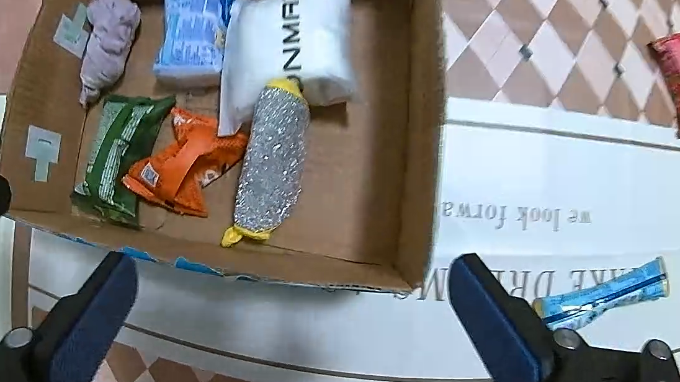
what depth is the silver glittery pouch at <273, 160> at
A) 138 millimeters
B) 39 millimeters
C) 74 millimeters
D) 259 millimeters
D
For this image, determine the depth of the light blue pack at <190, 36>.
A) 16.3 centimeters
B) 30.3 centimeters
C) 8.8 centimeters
B
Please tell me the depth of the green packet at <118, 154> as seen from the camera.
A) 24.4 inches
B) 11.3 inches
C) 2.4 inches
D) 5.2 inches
B
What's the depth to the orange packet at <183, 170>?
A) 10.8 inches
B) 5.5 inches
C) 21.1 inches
A
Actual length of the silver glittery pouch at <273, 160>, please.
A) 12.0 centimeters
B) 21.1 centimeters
A
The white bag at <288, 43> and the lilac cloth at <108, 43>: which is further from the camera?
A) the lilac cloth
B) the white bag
A
